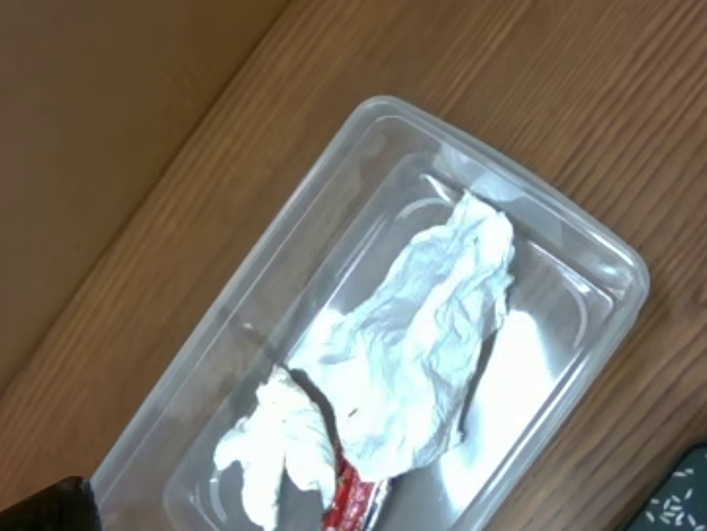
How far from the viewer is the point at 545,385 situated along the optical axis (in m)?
0.390

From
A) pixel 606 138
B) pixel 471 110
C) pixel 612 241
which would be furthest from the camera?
pixel 471 110

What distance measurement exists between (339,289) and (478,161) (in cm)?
15.0

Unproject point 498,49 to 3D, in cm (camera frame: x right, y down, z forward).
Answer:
(10.3, -15.2, 44.5)

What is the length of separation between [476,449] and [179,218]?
0.966 feet

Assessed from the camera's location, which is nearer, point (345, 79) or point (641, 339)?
point (641, 339)

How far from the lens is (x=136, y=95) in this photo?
477 millimetres

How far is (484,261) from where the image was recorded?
38.5 cm

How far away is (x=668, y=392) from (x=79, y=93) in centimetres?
42.5

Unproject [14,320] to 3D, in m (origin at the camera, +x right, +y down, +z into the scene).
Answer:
(-0.266, 0.044, 0.521)

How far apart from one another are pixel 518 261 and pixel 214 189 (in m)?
0.248

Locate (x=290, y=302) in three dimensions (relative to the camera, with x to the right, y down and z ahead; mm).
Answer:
(-43, 26, 453)

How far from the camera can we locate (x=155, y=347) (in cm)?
50.6

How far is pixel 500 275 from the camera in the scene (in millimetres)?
391

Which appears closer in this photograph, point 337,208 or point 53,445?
point 337,208

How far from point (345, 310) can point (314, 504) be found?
0.437ft

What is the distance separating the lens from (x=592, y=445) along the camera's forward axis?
37.3cm

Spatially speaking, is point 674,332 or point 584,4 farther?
point 584,4

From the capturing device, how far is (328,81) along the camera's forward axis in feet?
1.622

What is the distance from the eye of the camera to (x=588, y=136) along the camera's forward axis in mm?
408

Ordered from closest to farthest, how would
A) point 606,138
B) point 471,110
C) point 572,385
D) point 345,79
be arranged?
point 572,385 < point 606,138 < point 471,110 < point 345,79

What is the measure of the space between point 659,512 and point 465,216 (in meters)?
0.209

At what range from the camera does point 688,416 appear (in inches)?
14.00
